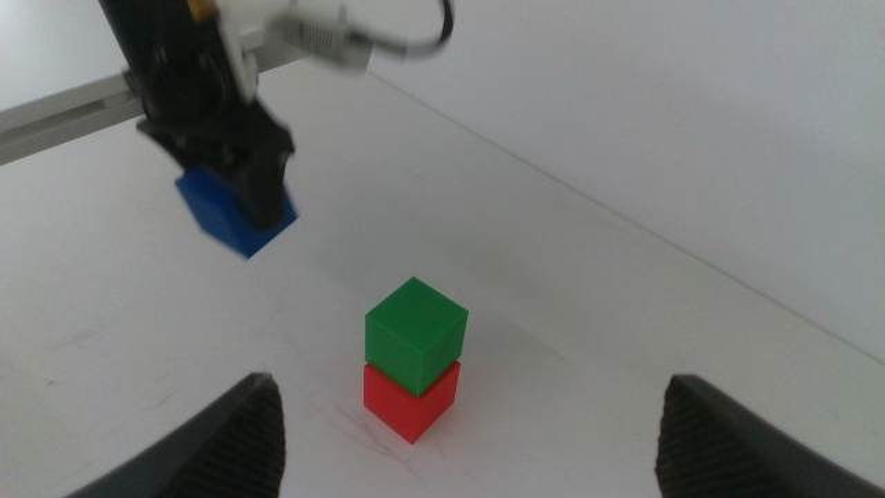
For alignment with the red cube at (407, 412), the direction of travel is left.
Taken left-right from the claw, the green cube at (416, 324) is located 2.5 cm left.
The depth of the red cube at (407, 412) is 44.6 cm.
